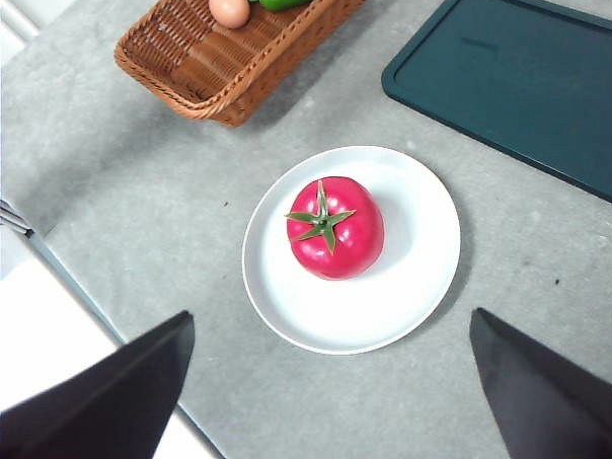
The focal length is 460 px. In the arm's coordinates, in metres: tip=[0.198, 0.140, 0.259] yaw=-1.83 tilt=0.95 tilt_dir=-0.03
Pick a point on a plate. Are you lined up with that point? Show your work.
Plate: at (416, 277)
Going straight down, the gripper lands at: (435, 427)
Error right in the image ≈ -0.002 m
Error up in the image ≈ 0.107 m
Image right, in the arm's axes = (cos(yaw), sin(yaw)) = (cos(-1.83), sin(-1.83)) = (-0.256, -0.967)
Image up, in the arm's axes = (-sin(yaw), cos(yaw)) = (0.967, -0.256)
Move = error right × image right + error up × image up = -0.002 × (-0.256, -0.967) + 0.107 × (0.967, -0.256) = (0.104, -0.025) m
Target = tip + move = (0.198, 0.140) + (0.104, -0.025) = (0.302, 0.115) m
Length of the move = √(0.104² + (-0.025)²) = 0.107 m
Lined up (within 0.02 m)? 0.107 ≥ 0.02, so no
